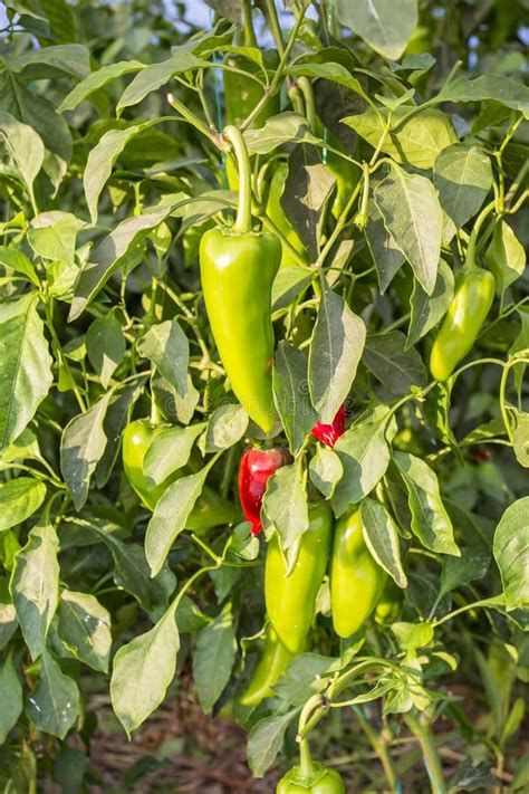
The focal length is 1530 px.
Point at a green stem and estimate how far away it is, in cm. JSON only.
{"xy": [242, 179], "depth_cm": 81.1}
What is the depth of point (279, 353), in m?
0.85
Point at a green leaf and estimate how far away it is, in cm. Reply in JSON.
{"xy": [334, 354], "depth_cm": 82.2}
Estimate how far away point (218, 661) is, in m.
1.02
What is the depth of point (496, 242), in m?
0.89
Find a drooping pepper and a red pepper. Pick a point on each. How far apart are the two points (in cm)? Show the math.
Drooping pepper: at (242, 298), depth ≈ 82.2 cm
Red pepper: at (257, 480), depth ≈ 90.1 cm
Difference across the image ≈ 10.2 cm
Depth difference = 90.1 − 82.2 = 7.9 cm
Straight-line distance = √(difference across the image² + depth difference²) = √(10.2² + 7.9²) = 12.9 cm
